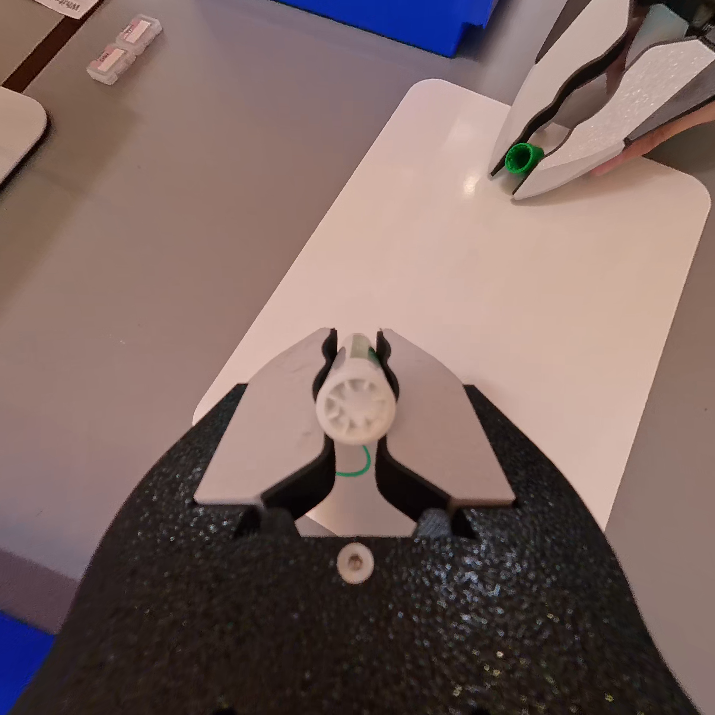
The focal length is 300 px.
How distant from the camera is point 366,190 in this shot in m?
0.21

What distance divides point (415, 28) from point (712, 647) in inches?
17.04

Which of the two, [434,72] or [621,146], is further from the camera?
[434,72]

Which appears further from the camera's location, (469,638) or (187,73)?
(187,73)

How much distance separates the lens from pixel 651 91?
6.02 inches

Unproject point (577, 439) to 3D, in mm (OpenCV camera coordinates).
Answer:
(127, 48, 173)

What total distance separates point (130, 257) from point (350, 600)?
24.6 cm

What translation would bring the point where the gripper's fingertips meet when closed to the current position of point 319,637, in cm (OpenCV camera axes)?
(-0.5, 4.9, -10.2)

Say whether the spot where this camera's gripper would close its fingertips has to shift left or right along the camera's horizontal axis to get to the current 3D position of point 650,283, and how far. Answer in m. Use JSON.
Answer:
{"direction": "right", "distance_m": 0.191}

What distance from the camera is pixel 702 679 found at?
5.74 inches

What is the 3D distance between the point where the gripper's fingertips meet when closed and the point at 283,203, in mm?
133

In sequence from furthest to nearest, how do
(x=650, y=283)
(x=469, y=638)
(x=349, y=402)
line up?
(x=650, y=283)
(x=349, y=402)
(x=469, y=638)

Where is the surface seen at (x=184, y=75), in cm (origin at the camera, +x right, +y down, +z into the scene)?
(-14.1, -23.0, 24.4)

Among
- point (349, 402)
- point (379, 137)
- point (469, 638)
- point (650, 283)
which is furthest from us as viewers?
point (379, 137)

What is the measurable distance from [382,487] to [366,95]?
28.8cm

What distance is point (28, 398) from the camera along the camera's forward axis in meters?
0.18

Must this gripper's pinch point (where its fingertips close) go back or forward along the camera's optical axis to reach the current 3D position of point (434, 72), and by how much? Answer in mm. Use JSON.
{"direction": "forward", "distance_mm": 99}

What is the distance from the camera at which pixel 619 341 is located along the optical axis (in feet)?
0.61

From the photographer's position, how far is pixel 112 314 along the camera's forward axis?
195 millimetres

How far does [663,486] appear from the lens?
0.547ft

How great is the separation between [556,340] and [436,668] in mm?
194

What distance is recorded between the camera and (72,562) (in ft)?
0.53

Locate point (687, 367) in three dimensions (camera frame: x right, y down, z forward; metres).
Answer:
(0.201, 0.006, 0.183)

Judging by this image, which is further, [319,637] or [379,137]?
[379,137]

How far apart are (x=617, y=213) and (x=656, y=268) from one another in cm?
4.6

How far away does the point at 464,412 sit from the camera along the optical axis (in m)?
0.08

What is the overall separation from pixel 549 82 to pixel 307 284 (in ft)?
0.60
